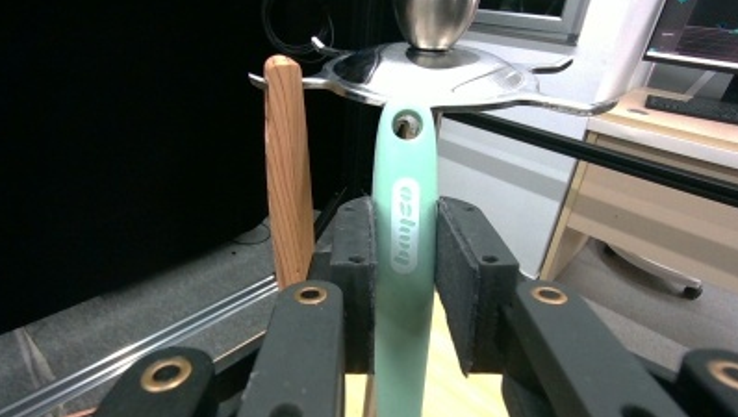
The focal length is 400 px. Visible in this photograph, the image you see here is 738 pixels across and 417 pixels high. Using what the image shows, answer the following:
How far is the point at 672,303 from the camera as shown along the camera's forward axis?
1577 millimetres

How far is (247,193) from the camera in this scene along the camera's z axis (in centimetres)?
158.8

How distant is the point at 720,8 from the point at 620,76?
335 mm

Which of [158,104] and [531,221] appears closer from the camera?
[158,104]

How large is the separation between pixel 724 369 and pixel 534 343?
2.5 cm

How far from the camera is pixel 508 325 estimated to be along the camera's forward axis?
0.238ft

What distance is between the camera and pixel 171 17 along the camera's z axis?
3.592ft

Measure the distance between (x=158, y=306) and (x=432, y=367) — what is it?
123.9 cm

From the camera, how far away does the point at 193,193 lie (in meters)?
1.400

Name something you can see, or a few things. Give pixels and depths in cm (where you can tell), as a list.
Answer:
- whisk handle (286,169): 15.4 cm
- mint-green utensil handle (405,252): 11.1 cm
- ring (442,73)

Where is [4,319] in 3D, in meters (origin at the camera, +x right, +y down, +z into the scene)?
(-1.006, 0.307, 1.112)

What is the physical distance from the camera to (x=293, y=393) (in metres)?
0.049

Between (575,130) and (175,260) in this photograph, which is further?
(175,260)

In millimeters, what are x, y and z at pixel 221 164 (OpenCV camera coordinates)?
(-525, -159, 1434)

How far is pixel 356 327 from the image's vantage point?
0.260 ft

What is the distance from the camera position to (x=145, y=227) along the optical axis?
1.317 metres

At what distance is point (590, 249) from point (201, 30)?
1831 mm
